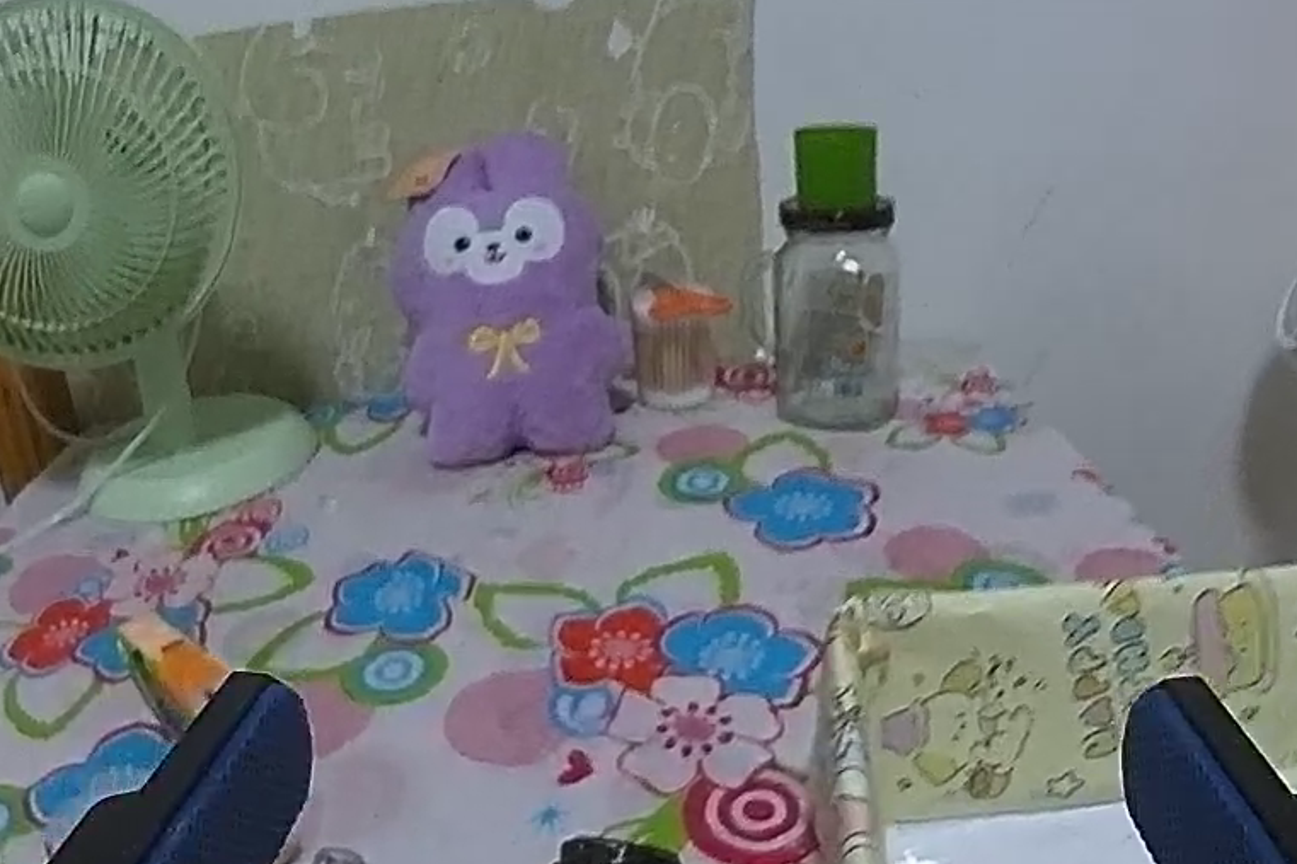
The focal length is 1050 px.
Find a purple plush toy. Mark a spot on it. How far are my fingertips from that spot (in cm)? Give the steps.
Where the fingertips would meet: at (723, 684), depth ≈ 12.9 cm
Purple plush toy: at (518, 353), depth ≈ 63.4 cm
Forward = object depth − fingertip depth = 63.4 − 12.9 = 50.5 cm
Right of the fingertips ≈ -12.0 cm
Down from the fingertips ≈ -6.1 cm
Straight-line distance = √(forward² + right² + down²) = √(50.5² + (-12.0)² + (-6.1)²) = 52.3 cm
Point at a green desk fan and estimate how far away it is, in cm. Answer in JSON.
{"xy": [63, 183], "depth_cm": 46.9}
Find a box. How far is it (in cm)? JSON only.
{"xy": [982, 837], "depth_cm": 31.7}
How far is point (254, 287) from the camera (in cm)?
73.4
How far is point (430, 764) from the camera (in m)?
0.385
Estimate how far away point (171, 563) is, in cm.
54.0
